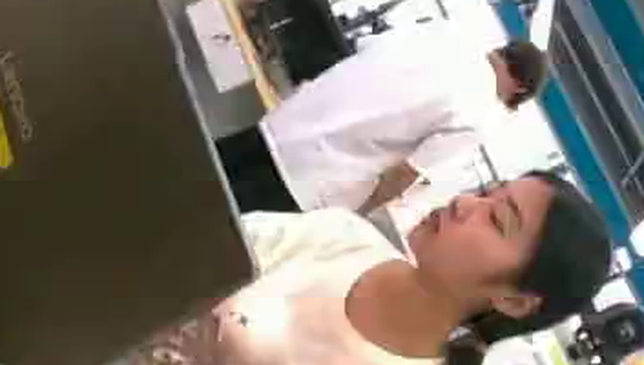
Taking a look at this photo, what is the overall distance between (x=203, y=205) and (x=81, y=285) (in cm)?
9.4

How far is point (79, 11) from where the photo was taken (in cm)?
48.0

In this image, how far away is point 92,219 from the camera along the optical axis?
45.2 cm

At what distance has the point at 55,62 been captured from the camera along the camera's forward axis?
48.5 centimetres

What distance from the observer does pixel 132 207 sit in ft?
1.433

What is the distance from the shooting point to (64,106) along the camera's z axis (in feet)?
1.564

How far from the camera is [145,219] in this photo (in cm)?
43.1

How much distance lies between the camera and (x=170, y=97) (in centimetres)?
43.4

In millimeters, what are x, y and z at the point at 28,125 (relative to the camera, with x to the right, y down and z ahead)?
(-174, -33, 491)

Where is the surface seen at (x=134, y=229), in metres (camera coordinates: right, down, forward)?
(-0.100, 0.026, 0.434)

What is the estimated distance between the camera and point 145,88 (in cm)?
44.4

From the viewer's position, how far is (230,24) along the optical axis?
3.223 m

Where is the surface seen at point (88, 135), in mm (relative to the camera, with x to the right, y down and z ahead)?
(-131, -25, 463)
